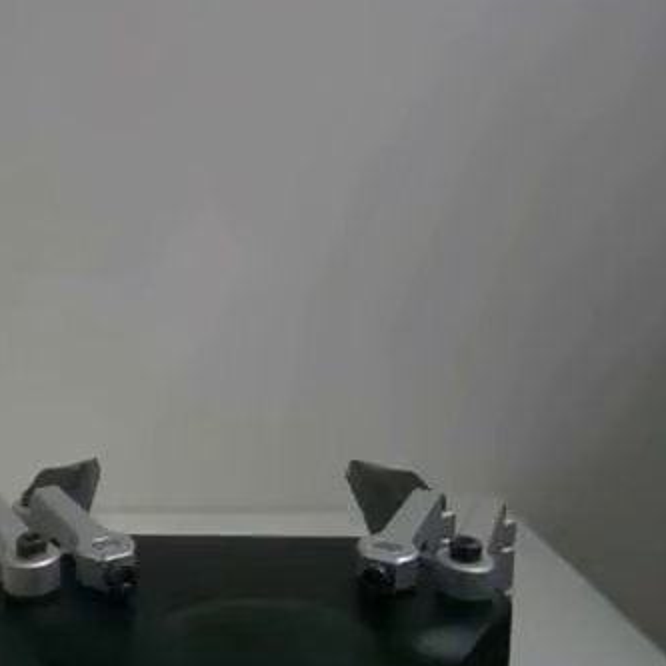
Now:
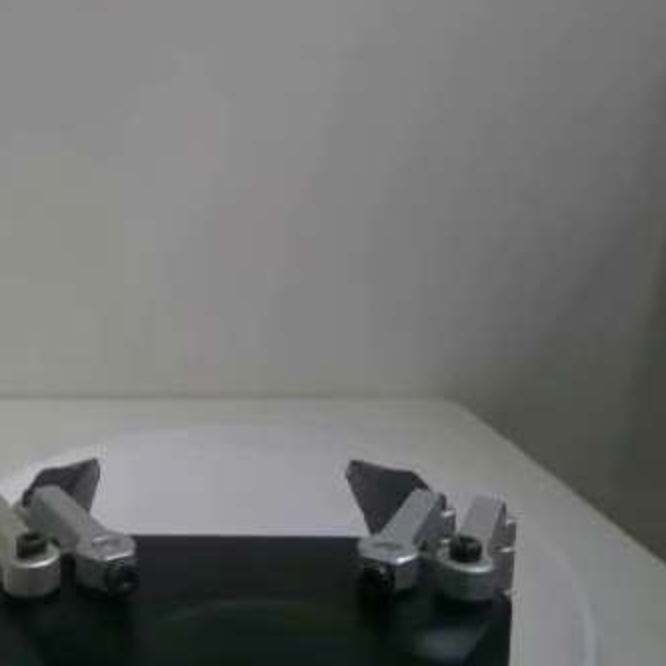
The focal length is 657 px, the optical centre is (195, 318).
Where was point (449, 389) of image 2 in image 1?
[502, 497]
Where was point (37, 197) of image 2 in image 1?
[61, 307]
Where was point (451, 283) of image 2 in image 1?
[496, 383]
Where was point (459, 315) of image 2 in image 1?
[507, 417]
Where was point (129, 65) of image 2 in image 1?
[148, 176]
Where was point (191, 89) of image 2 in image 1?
[211, 196]
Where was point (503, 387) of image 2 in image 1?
[563, 494]
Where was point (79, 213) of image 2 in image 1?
[102, 322]
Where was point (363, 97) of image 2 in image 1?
[388, 195]
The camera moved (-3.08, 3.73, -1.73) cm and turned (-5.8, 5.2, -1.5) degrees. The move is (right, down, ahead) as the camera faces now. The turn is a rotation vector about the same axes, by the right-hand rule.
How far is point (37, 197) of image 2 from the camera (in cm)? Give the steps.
Match in image 1: (61, 307)
Lens distortion: small
With the camera's turn undone = (61, 307) rotated by (5.8, -5.2, 1.5) degrees = (-2, 235)
Disparity in x = -2 − 37 = -39 px
Pixels from centre = -2 − 195 = -197 px
Depth = (focal length × move right − pixels from centre × move ahead) ÷ disparity = (657 × (-3.08) − (-197) × (-1.73)) ÷ (-39) = (-2023.56 − 340.81) ÷ (-39) = -2364.37 ÷ (-39) = 60.6 cm
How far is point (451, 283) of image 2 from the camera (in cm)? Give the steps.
Match in image 1: (496, 383)
Lens distortion: small
With the camera's turn undone = (496, 383) rotated by (5.8, -5.2, 1.5) degrees = (424, 322)
Disparity in y = 322 − 283 = 39 px
Pixels from centre = 322 − 318 = 4 px
Depth = (focal length × move down − pixels from centre × move ahead) ÷ disparity = (657 × 3.73 − 4 × (-1.73)) ÷ 39 = (2450.61 − (-6.92)) ÷ 39 = 2457.53 ÷ 39 = 63.0 cm
